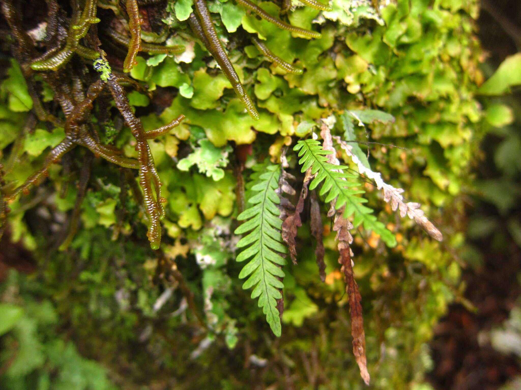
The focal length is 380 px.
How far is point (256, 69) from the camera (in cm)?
13.4
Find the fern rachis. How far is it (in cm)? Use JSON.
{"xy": [339, 187], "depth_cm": 10.5}
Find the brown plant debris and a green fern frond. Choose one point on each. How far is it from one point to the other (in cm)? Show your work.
Brown plant debris: at (353, 309), depth ≈ 11.1 cm
Green fern frond: at (263, 244), depth ≈ 11.8 cm
Gap across the image ≈ 3.2 cm
Depth gap = 11.8 − 11.1 = 0.7 cm
Straight-line distance = √(gap across the image² + depth gap²) = √(3.2² + 0.7²) = 3.3 cm
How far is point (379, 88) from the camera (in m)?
0.15
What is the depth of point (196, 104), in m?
0.13
